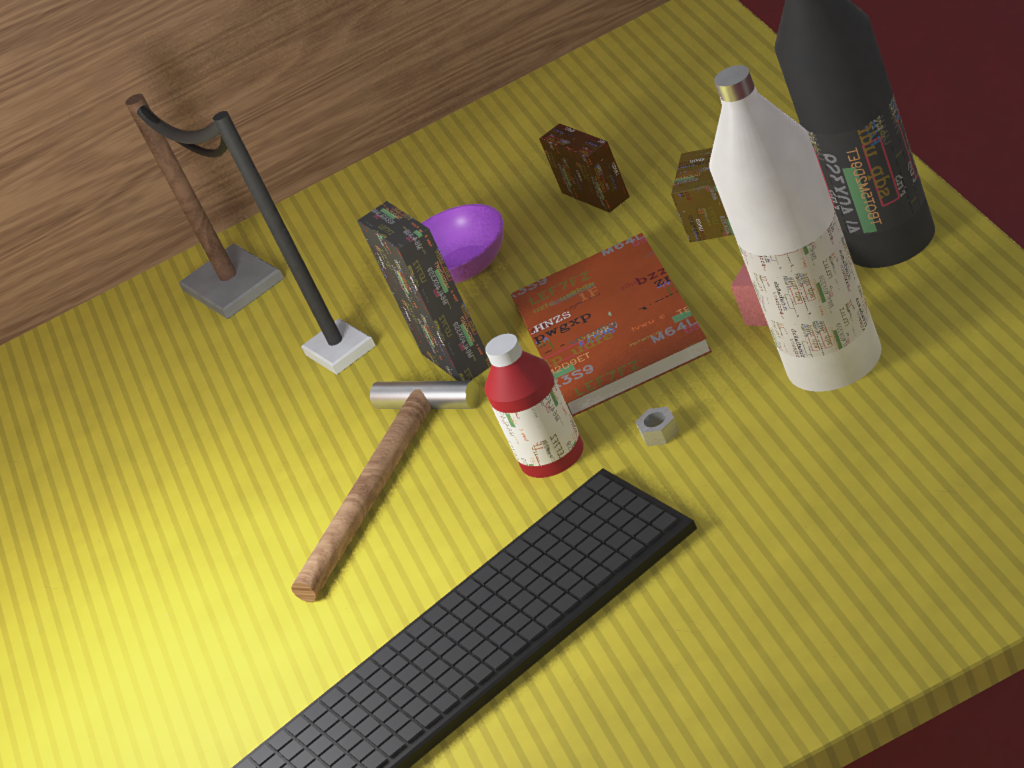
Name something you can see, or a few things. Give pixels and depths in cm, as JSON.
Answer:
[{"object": "hammer", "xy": [380, 467], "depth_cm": 226.6}, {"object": "bowl", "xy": [467, 238], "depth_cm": 254.8}]

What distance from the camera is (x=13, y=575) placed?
93.85 inches

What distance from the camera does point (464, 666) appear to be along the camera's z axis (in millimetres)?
2015

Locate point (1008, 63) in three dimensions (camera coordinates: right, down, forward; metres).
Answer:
(0.752, -0.486, 3.675)

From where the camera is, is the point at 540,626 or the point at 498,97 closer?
the point at 540,626

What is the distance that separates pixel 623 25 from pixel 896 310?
0.725 meters

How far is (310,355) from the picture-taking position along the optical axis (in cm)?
248.5

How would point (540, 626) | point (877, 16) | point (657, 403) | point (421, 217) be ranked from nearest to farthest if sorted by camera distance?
point (540, 626)
point (657, 403)
point (421, 217)
point (877, 16)

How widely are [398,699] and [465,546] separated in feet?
0.654

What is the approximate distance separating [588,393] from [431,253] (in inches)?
7.88

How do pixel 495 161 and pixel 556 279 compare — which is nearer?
pixel 556 279

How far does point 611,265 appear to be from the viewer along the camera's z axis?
2396 millimetres

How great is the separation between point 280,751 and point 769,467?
48.4 centimetres

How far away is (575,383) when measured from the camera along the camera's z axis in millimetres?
2266

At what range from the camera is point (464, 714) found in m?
1.983

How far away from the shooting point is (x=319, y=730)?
6.637 ft

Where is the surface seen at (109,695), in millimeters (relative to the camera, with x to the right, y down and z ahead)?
(-362, 280, 2183)

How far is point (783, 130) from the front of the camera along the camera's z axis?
6.630ft
